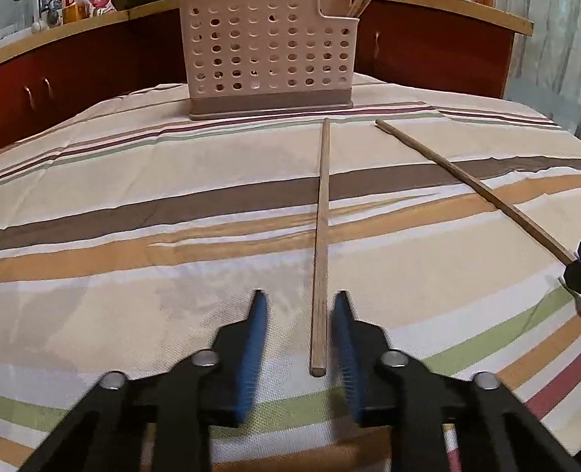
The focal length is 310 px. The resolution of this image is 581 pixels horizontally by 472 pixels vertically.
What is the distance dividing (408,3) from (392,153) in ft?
1.77

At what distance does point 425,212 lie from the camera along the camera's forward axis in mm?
182

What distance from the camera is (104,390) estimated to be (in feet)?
0.21

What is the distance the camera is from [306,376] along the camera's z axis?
0.11 metres

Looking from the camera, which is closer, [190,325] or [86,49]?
[190,325]

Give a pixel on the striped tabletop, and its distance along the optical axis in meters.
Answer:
[102,213], 0.186 meters

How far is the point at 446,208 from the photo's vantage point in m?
0.19

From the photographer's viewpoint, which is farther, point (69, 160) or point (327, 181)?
point (69, 160)

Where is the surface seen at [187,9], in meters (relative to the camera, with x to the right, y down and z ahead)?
(-0.102, -0.215, 0.224)

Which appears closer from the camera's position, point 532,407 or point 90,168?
point 532,407

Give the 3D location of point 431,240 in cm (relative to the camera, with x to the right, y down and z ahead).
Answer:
(8.0, 0.3, 16.3)

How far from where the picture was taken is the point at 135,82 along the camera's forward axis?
0.84 meters

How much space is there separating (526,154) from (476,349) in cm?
26.7

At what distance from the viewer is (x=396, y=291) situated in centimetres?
13.8

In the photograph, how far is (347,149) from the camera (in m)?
0.24

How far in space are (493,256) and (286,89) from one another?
251 millimetres

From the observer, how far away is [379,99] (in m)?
0.35

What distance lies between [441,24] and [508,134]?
41.4 centimetres
